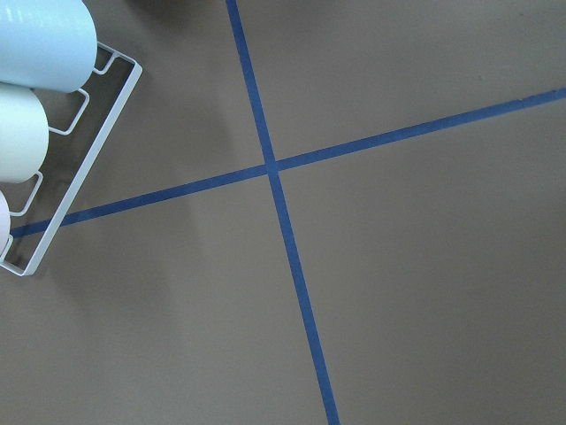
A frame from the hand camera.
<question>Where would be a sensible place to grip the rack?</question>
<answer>By its straight outer rail</answer>
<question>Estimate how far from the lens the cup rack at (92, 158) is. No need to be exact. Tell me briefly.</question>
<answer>Measured from the camera, the cup rack at (92, 158) is 389 millimeters away.</answer>
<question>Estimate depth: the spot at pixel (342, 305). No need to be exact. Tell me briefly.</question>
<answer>The camera sees the spot at pixel (342, 305) at a depth of 370 millimeters.</answer>
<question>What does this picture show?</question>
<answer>A grey surface marked with crossing blue lines, with white rounded objects and a white rack at the upper left.</answer>
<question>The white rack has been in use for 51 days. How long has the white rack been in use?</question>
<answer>The white rack has been in use for 51 days.</answer>
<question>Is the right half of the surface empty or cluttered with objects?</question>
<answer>The right half of the surface is empty apart from the lines on it.</answer>
